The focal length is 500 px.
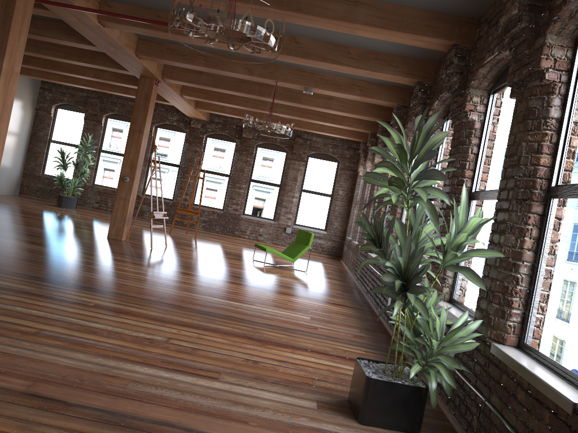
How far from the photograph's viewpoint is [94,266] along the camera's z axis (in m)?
6.47

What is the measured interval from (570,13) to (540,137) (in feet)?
2.51

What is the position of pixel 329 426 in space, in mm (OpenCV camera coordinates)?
(253, 1445, 3096)

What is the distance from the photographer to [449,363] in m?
3.09

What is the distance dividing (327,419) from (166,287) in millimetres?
3379

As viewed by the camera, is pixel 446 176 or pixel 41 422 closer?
pixel 41 422

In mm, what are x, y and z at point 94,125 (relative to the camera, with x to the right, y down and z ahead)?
(-5537, -1938, 14237)

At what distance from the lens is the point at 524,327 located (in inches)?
123

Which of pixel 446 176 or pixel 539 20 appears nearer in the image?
pixel 539 20

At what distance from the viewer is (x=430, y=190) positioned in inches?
126

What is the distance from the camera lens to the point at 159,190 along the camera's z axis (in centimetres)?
1431

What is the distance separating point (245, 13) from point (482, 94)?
8.47ft

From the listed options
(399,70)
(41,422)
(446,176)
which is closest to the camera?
(41,422)

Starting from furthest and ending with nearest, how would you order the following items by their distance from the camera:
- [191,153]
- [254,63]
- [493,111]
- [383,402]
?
[191,153]
[254,63]
[493,111]
[383,402]

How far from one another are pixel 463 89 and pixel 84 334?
3.98m

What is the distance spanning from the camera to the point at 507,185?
3426 mm

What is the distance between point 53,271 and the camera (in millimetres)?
5775

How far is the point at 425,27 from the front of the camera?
189 inches

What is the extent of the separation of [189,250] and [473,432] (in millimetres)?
7382

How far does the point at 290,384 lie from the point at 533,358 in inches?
65.3

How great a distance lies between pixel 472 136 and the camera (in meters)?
4.66

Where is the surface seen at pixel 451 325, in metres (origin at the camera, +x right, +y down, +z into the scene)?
(1.30, 1.06, 3.99)
